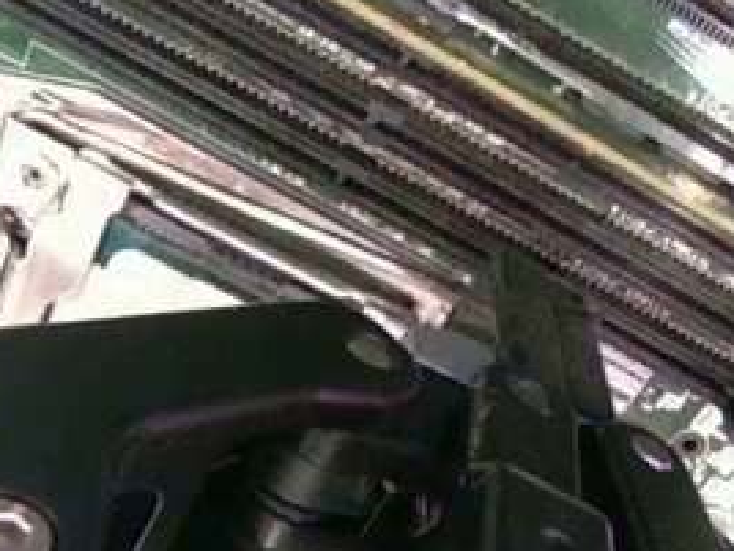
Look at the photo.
As for point (439, 418) and point (89, 382), the farther away is point (439, 418).
Point (721, 267) lies at roughly 6.5 in from the camera.
Along the camera's viewing axis, point (149, 354) is 3.7 in out.
The depth of point (105, 313) is 7.1 in.
